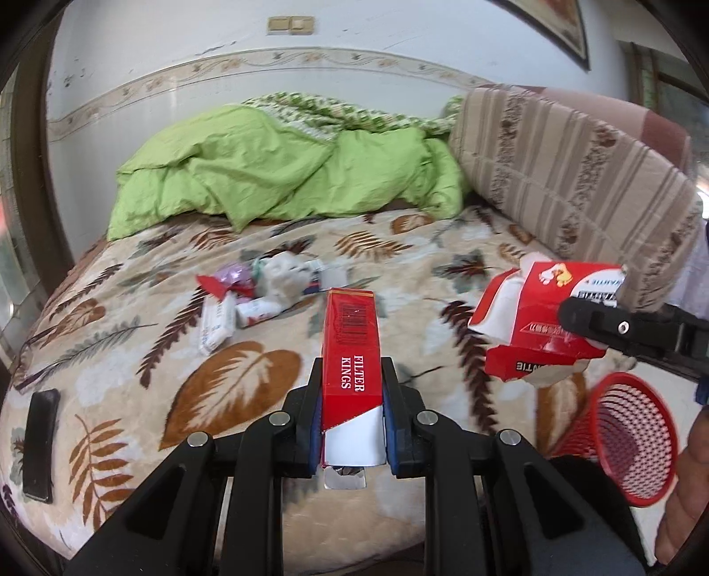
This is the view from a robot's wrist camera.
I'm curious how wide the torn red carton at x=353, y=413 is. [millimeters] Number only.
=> 22
